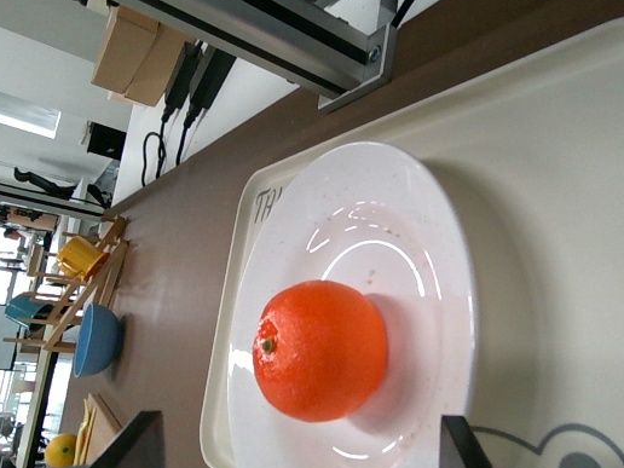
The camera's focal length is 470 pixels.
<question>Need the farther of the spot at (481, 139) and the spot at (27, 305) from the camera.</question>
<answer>the spot at (27, 305)</answer>
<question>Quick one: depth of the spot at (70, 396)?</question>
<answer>119.8 centimeters</answer>
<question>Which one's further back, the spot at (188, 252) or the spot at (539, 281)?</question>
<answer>the spot at (188, 252)</answer>
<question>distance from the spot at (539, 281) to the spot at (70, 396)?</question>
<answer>129.3 centimeters</answer>
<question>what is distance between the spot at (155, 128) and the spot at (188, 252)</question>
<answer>48.6 centimeters</answer>
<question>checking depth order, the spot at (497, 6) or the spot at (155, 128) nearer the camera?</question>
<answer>the spot at (497, 6)</answer>
